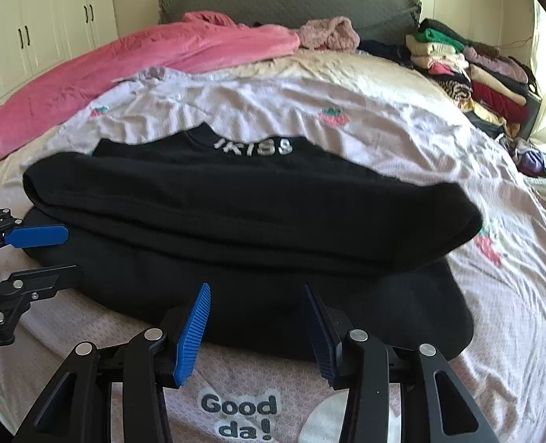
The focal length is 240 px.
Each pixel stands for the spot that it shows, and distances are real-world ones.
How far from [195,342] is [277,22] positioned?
2.046 meters

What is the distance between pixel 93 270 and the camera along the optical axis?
14.1 cm

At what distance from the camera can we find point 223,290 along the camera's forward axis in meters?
0.143

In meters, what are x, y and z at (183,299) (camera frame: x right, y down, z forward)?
(-0.055, 0.048, 0.138)

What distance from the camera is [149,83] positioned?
22.81 inches

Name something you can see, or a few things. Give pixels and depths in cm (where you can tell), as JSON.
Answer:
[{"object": "black sweatshirt", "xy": [250, 221], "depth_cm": 16.3}, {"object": "grey headboard", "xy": [289, 4]}, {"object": "pale lilac quilt", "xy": [376, 126], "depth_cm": 34.1}, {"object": "pink blanket", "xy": [107, 75], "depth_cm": 55.5}]

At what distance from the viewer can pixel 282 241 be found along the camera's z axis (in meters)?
0.157

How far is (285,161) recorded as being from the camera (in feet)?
0.862

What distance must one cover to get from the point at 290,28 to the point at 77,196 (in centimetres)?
193.3

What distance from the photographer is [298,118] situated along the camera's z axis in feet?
1.170

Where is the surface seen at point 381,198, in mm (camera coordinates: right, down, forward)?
(74, -16, 153)

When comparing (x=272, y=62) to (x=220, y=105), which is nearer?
(x=220, y=105)

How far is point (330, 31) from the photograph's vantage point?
114.4 centimetres

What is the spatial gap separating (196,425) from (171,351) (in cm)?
7.9

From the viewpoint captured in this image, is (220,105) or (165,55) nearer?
(220,105)

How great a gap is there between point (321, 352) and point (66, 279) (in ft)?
0.507

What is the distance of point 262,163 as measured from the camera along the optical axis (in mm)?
259
